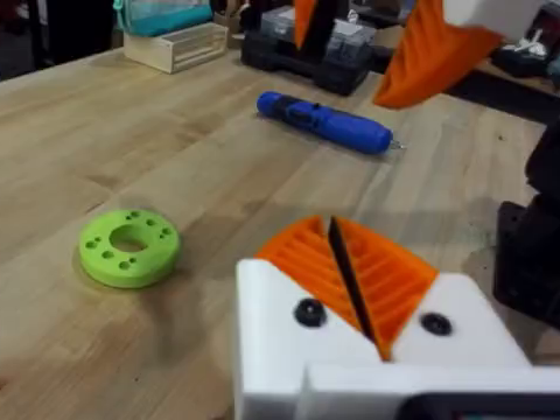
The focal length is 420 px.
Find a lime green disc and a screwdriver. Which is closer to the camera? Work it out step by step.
Lime green disc: pixel (130, 240), depth: about 40.0 cm
Screwdriver: pixel (345, 128), depth: about 60.5 cm
Depths: 40.0 < 60.5
Answer: lime green disc
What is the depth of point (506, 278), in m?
0.419
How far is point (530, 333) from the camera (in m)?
0.384
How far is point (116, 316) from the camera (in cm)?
33.6
